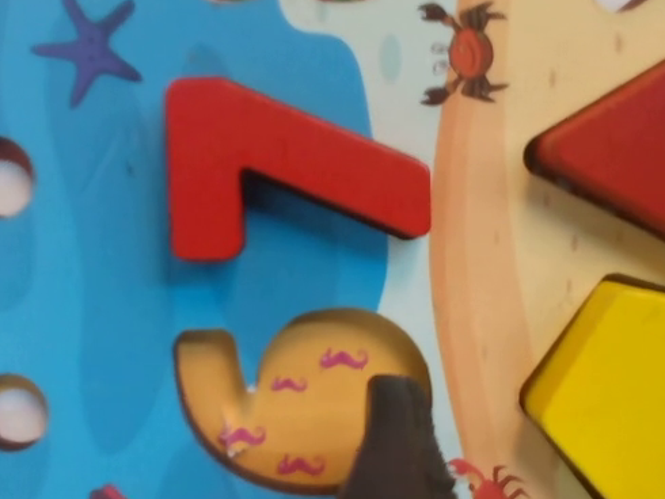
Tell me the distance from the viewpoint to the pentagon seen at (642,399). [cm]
The z-distance from the camera to the pentagon seen at (642,399) is 12.4 cm.

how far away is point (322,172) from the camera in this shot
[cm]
The camera sees point (322,172) at a depth of 12.1 cm.

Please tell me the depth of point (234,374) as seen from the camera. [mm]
The depth of point (234,374) is 132 mm.

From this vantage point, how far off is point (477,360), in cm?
From the lens, point (477,360) is about 13.0 cm away.

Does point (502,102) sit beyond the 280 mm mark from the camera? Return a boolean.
False

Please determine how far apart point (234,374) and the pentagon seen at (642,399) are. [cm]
The distance of point (234,374) from the pentagon seen at (642,399) is about 6.2 cm.

